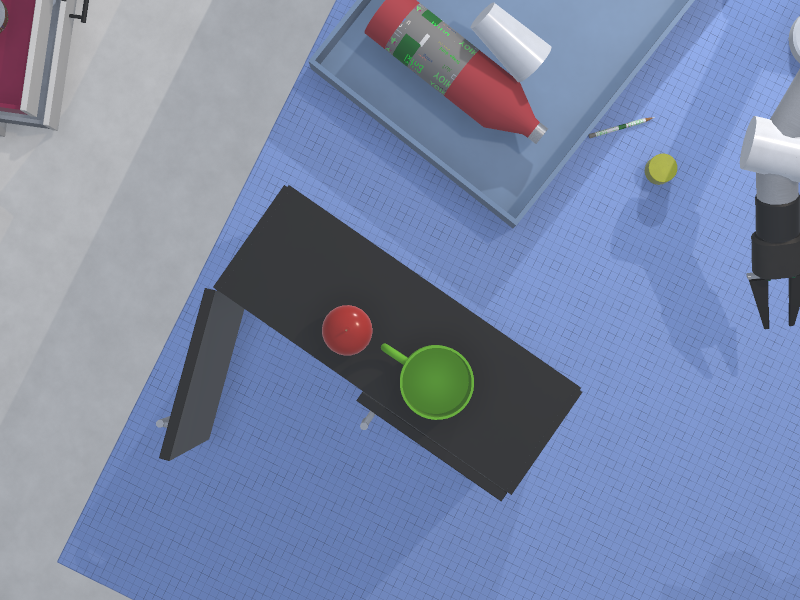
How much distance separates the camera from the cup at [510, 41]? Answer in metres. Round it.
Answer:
2.4
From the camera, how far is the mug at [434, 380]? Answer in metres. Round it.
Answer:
2.1
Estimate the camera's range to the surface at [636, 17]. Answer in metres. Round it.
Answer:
2.5
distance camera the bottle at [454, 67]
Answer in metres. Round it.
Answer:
2.5
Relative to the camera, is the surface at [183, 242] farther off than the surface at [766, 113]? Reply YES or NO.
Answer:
YES
